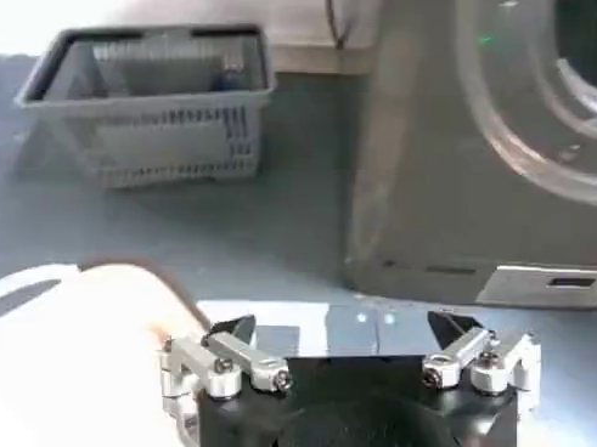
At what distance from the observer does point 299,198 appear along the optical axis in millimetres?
869

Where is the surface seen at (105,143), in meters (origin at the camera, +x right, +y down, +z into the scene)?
(-0.360, -0.149, 0.780)

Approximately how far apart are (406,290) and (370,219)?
0.18 metres

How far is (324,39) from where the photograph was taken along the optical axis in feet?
3.77

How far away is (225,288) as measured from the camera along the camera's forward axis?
71.7cm

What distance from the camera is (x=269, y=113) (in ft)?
3.58

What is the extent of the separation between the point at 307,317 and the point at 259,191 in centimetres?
32.6

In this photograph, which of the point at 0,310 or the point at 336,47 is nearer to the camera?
the point at 0,310

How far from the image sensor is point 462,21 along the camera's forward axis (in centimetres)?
34.0

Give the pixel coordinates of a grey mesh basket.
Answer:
(146,111)

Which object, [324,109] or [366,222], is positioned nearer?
[366,222]

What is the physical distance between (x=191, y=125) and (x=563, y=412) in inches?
30.56

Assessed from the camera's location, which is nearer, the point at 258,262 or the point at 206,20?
the point at 258,262

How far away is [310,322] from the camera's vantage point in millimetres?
667

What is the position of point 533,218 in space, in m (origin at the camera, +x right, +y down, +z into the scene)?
(0.312, -0.007, 0.509)

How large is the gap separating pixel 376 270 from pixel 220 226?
33.6 centimetres

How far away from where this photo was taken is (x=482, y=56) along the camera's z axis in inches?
14.38

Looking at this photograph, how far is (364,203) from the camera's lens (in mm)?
554
